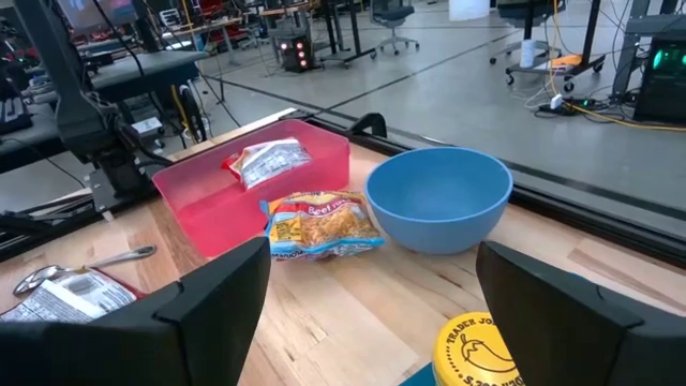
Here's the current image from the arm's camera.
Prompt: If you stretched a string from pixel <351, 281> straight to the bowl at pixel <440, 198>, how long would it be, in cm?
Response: 15.5cm

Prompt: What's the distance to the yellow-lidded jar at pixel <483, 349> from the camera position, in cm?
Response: 16.3cm

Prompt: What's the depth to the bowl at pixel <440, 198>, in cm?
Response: 43.3cm

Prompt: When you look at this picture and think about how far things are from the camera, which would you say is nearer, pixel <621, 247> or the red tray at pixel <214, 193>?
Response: pixel <621, 247>

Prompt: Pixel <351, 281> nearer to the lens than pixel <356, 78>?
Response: yes

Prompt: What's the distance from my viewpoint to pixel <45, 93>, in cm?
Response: 115.2cm

